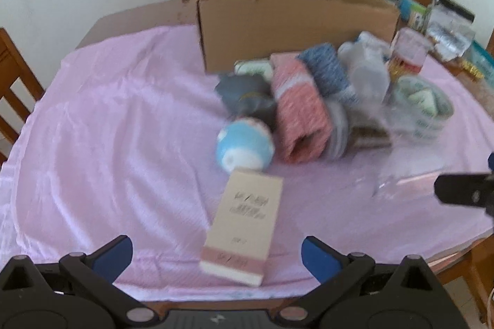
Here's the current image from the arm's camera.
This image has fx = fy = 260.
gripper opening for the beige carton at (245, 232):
4.0 cm
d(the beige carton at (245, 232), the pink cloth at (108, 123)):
20.7 cm
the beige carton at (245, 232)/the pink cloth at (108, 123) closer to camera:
the beige carton
